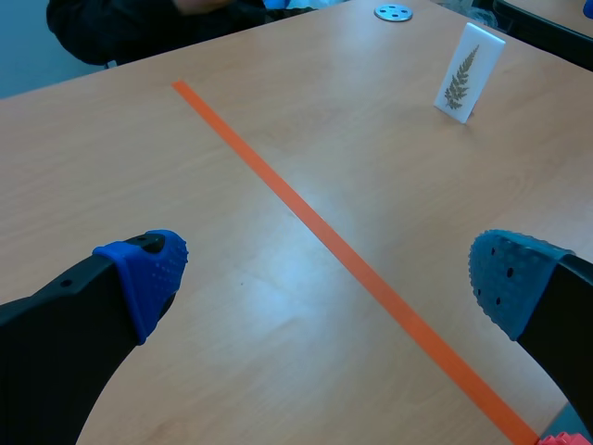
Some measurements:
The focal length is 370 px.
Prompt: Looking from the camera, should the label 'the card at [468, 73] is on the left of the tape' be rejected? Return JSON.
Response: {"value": "yes"}

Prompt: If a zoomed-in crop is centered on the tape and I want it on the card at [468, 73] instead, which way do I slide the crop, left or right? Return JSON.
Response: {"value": "right"}

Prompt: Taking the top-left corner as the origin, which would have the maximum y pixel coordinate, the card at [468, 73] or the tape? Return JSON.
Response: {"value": "the tape"}

